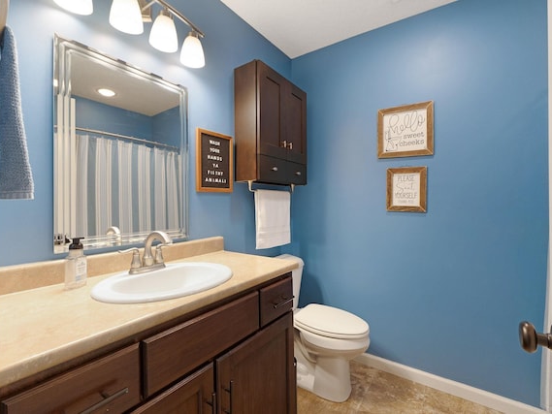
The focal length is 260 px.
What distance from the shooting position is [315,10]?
168 cm

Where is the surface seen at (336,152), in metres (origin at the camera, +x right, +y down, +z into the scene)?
(0.48, -0.44, 2.07)

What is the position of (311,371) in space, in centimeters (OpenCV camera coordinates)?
(23, 108, 168)

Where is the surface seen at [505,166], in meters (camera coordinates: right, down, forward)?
(1.34, -0.24, 1.53)

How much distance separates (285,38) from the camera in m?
1.99

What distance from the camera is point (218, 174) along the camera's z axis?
5.18 ft

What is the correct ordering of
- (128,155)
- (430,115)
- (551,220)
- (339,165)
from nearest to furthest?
(551,220), (128,155), (430,115), (339,165)

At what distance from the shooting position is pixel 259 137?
5.27 ft

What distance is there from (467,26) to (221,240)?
6.60 feet

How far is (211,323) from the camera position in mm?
813

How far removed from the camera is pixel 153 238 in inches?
42.9

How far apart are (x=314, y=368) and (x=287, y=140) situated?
5.10 ft

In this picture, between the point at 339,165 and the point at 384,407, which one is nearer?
the point at 384,407

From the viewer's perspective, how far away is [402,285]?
181 centimetres

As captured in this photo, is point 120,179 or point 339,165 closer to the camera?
point 120,179

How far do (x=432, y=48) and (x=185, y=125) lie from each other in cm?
166

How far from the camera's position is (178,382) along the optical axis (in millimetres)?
729

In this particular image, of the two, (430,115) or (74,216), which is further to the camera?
(430,115)

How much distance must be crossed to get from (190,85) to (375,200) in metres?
1.45

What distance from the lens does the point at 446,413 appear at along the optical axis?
4.93 feet

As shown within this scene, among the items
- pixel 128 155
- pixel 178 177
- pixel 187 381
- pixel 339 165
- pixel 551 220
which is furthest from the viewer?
pixel 339 165

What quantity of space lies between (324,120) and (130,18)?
147 cm

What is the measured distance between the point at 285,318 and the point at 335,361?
0.67m
